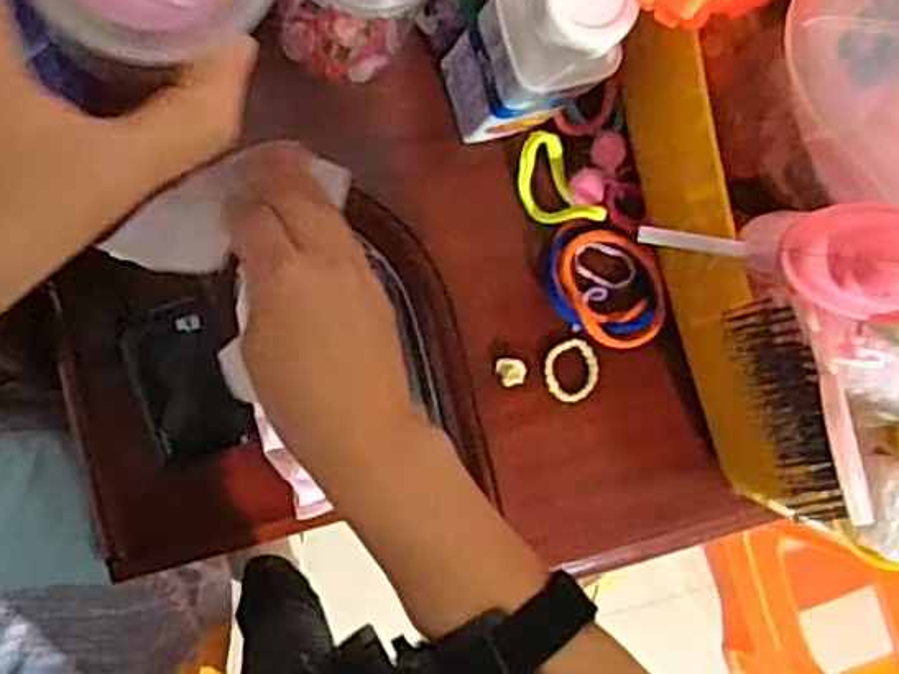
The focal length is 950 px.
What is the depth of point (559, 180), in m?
0.472
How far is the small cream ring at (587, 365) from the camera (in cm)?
49.2
